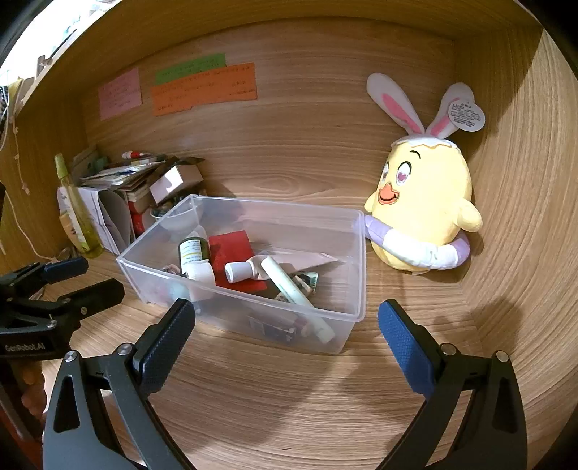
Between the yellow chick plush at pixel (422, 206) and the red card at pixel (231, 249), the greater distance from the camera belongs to the red card.
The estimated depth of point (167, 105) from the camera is 12 inches.
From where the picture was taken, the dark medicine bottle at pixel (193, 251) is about 10 inches away.
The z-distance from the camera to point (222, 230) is 14 inches.
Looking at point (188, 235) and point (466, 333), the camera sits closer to point (466, 333).
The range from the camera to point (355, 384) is 7 inches.
